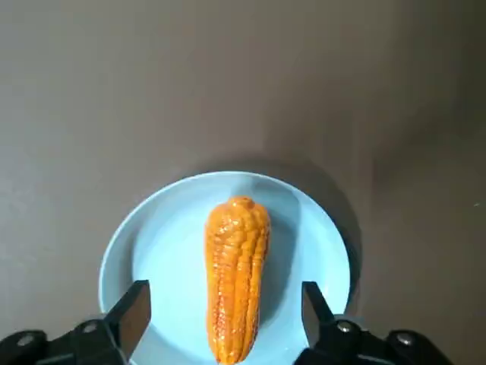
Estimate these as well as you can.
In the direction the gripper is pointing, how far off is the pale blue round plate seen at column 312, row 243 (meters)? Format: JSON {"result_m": 0.073}
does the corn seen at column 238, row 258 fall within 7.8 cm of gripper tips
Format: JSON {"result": true}
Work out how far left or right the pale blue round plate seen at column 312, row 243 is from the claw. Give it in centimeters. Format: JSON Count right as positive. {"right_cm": 6.1}
